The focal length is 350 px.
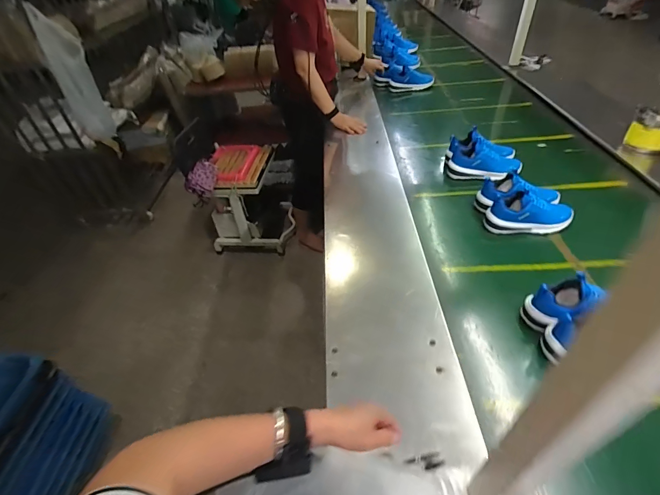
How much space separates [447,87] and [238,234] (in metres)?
1.31

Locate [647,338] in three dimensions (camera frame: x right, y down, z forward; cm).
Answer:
(16.9, 4.8, 18.5)

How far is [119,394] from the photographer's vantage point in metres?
1.21

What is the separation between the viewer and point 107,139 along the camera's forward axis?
1652 millimetres

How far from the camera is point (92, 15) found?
5.674 feet

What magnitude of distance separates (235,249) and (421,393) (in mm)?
1441

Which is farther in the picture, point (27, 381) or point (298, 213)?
point (298, 213)

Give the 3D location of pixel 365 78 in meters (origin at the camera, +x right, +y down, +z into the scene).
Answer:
(0.185, -0.873, 1.802)

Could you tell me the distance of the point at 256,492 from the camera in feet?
2.01

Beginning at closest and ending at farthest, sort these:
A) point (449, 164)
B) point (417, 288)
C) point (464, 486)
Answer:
1. point (464, 486)
2. point (417, 288)
3. point (449, 164)

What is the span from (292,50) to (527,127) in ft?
4.74

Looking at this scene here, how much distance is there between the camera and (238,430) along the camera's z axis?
35.8cm

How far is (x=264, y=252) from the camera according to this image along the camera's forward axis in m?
1.86

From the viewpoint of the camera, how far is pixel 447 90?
1.77 m

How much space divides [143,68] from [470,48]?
2.04 metres

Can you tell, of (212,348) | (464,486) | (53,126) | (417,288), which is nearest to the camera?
(464,486)

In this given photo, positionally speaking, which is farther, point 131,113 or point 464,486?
point 131,113

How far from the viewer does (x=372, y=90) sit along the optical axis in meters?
1.83

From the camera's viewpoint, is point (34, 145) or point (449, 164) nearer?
point (449, 164)

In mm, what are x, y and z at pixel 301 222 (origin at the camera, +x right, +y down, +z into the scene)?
(-155, -137, 1907)

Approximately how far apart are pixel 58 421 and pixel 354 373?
89.1 centimetres

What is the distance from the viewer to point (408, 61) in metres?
1.97

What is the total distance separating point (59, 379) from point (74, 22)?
65.45 inches
